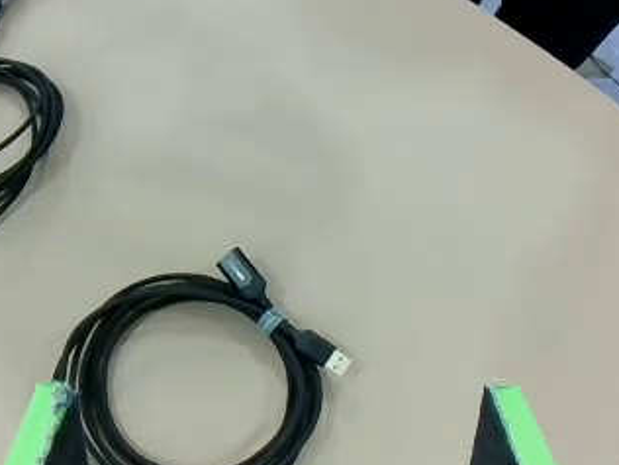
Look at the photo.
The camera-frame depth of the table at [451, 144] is 493 mm.
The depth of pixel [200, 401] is 421 mm.
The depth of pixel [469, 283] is 452 mm.
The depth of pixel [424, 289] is 450 mm.
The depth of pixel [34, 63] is 527 mm.
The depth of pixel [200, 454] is 408 mm.
